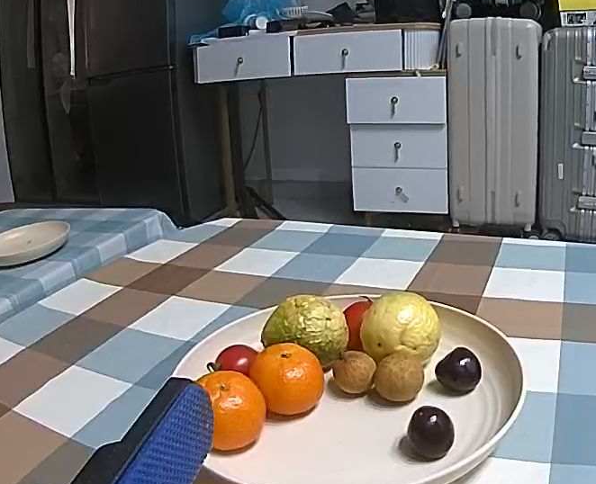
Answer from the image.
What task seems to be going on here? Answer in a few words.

Handling fruit on a plate

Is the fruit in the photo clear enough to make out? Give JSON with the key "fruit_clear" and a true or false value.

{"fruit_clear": true}

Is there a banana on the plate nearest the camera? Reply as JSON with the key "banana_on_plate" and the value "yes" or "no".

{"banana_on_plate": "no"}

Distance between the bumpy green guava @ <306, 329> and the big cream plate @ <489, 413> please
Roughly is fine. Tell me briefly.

Estimated: 12 cm.

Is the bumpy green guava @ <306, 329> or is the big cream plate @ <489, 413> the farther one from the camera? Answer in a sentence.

That would be the bumpy green guava.

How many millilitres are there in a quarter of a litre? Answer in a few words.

250 millilitres

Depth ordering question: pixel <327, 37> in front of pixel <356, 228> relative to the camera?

no

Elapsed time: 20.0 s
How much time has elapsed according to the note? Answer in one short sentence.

The elapsed time is 20.0 s.

